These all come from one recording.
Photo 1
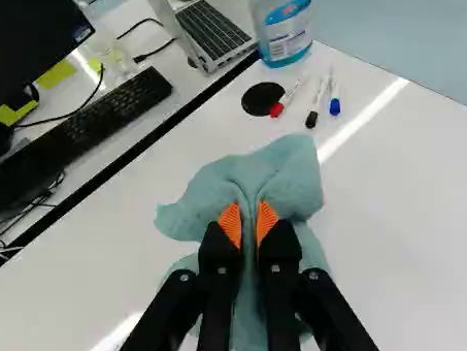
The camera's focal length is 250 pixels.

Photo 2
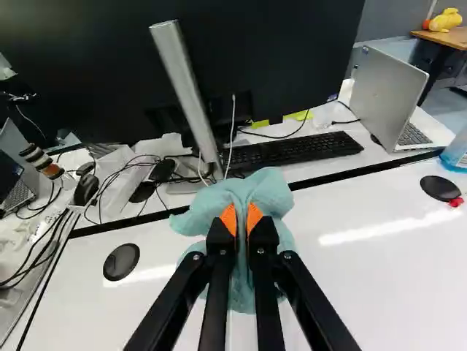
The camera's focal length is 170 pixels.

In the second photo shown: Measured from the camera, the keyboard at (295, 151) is 55 centimeters away.
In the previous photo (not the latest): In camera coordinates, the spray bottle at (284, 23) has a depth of 43 centimeters.
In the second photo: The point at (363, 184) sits 47 centimeters from the camera.
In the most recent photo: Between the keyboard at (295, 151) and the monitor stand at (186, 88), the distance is 37 centimeters.
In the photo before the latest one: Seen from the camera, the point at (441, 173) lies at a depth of 33 centimeters.
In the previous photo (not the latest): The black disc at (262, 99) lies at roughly 48 centimeters from the camera.
